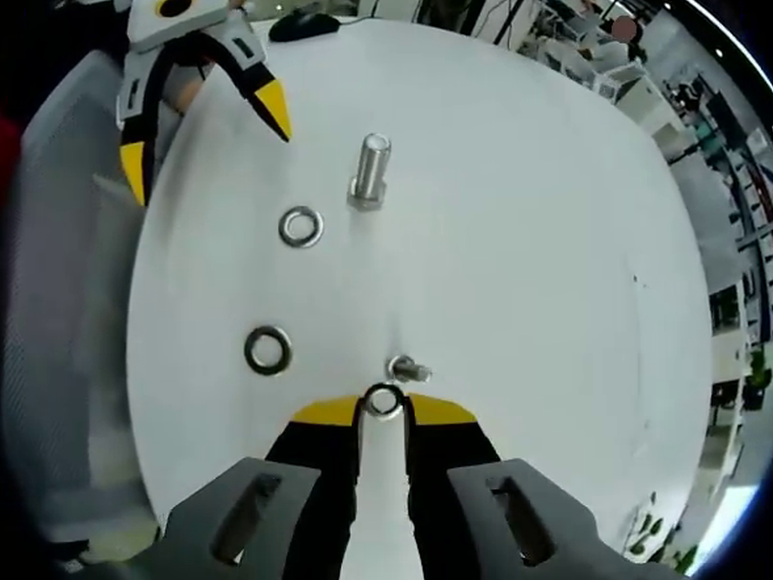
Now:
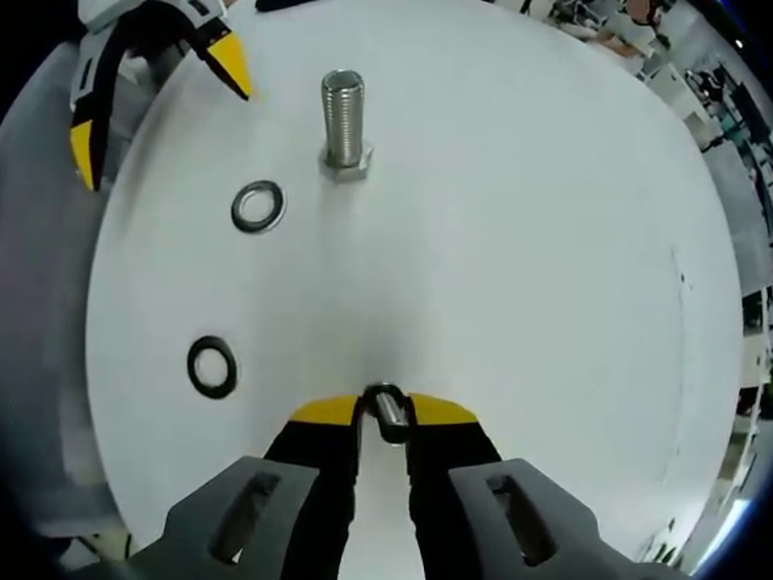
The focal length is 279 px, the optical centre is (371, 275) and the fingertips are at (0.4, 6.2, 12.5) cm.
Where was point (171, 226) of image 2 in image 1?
[220, 239]
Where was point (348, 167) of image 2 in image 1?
[369, 200]
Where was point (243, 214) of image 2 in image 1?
[288, 232]
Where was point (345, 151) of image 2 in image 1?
[369, 189]
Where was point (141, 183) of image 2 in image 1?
[179, 198]
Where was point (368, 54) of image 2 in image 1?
[377, 96]
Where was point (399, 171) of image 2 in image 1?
[409, 199]
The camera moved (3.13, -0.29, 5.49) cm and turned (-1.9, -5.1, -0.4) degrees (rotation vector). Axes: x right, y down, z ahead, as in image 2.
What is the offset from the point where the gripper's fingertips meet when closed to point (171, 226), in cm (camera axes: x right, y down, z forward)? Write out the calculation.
Match in image 1: (220, 239)
Lens distortion: too large to triangulate
Estimated depth ≈ 14.9 cm
Right of the camera ≈ -13.4 cm
Down from the camera ≈ -3.3 cm
From the fingertips = (right, down, depth) − fingertips = (-13.4, -3.3, 14.9) − (0.4, 6.2, 12.5) = (-13.8, -9.5, 2.4) cm
Between the fingers? no
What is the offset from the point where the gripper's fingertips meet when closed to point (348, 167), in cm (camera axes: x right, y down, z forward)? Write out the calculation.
Match in image 1: (369, 200)
Lens distortion: small
Without the rotation = (369, 200) rotated by (1.9, 5.1, 0.4) degrees = (395, 190)
Parallax in x = 395 − 348 = 47 px
Pixels from centre = 395 − 371 = 24 px
Depth = (focal length × move right − pixels from centre × move ahead) / parallax = (279 × 3.13 − 24 × 5.49) / 47 = (873.27 − 131.76) / 47 = 741.51 / 47 = 15.8 cm
Right of the camera ≈ -1.4 cm
Down from the camera ≈ -6.5 cm
From the fingertips = (right, down, depth) − fingertips = (-1.4, -6.5, 15.8) − (0.4, 6.2, 12.5) = (-1.8, -12.7, 3.3) cm
Between the fingers? no
